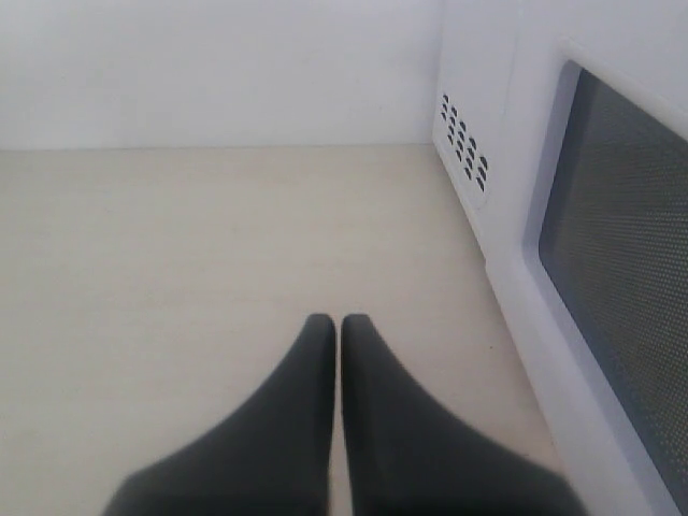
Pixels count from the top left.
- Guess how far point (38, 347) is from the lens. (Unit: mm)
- 390 millimetres
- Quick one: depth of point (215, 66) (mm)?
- 619 millimetres
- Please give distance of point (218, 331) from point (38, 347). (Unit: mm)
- 129 millimetres
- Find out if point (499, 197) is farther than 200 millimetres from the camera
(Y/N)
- Y
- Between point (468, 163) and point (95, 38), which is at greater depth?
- point (95, 38)
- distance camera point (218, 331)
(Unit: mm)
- 403 millimetres
